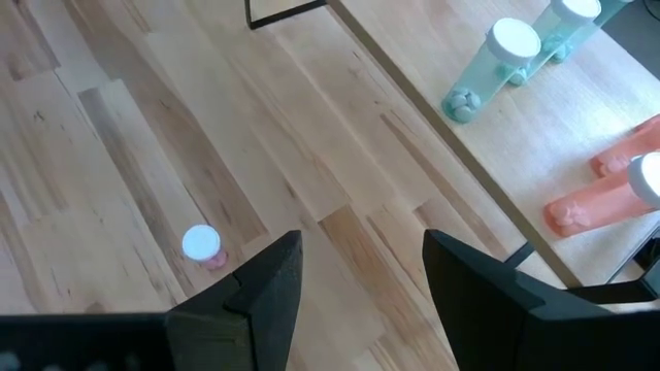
Prompt: Lateral offset direction of the pink bottle located at (202, 247) relative to the TCP: left or right?
A: left
B: right
Response: A: left

Prompt: How far should I advance the hand so its fingertips are level with the pink bottle located at (202, 247)?
A: 240 mm
B: 116 mm
Response: B: 116 mm

Prompt: For the pink bottle located at (202, 247), give the up-or-down offset from the gripper's boresight in the wrist image.
A: 72 mm down
B: 72 mm up
Response: A: 72 mm down

